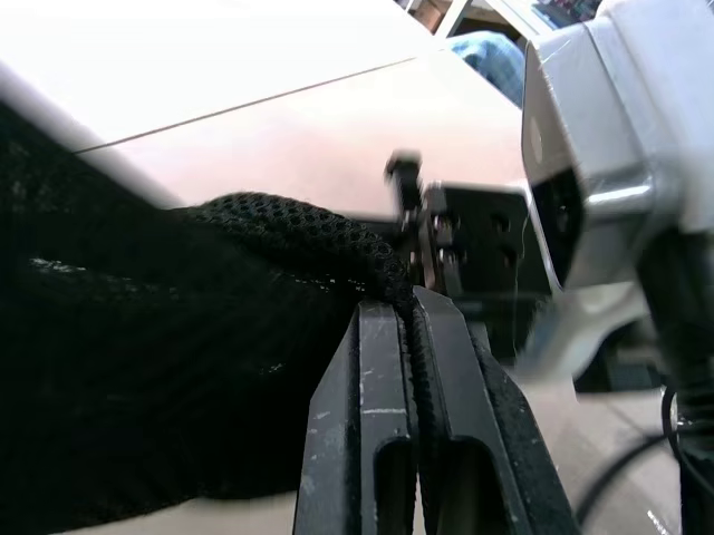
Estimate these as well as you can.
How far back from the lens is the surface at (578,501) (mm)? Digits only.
216

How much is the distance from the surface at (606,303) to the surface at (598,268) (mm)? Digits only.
28

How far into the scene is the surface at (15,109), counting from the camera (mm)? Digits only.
78

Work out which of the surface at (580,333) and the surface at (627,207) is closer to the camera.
surface at (627,207)

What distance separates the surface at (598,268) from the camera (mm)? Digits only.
95

